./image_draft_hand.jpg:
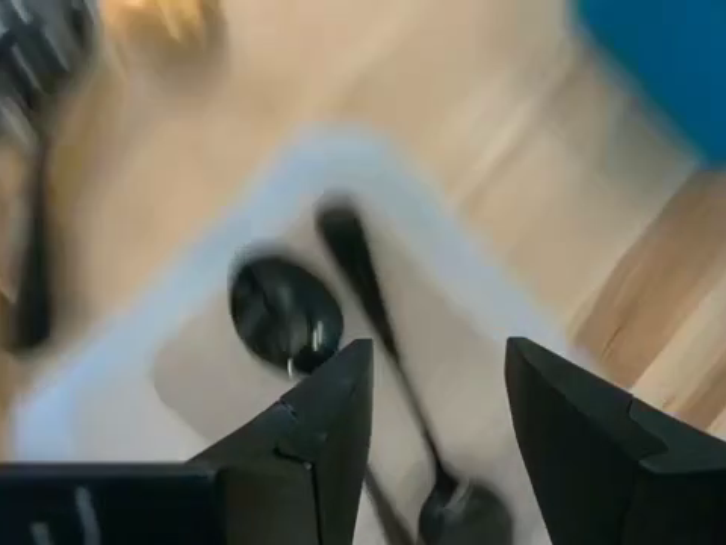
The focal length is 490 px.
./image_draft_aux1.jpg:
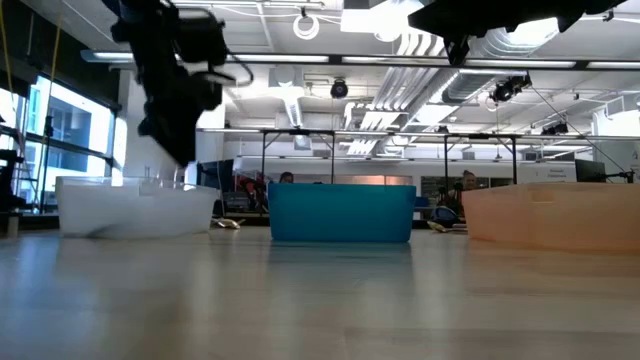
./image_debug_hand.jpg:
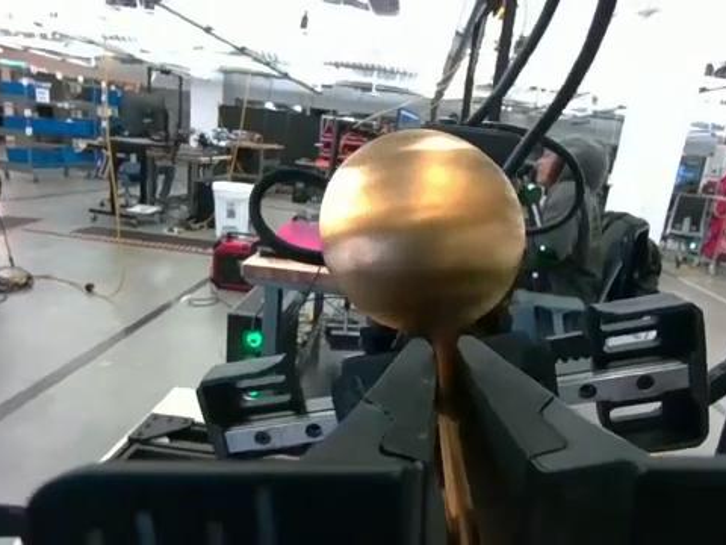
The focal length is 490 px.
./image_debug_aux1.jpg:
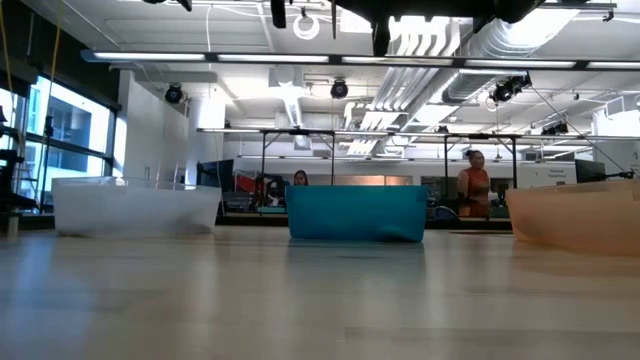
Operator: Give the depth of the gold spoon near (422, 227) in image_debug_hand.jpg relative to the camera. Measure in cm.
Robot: ~8.6 cm
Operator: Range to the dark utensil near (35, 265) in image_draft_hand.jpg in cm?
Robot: ~18.7 cm
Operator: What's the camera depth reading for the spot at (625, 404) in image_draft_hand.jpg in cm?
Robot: ~6.9 cm
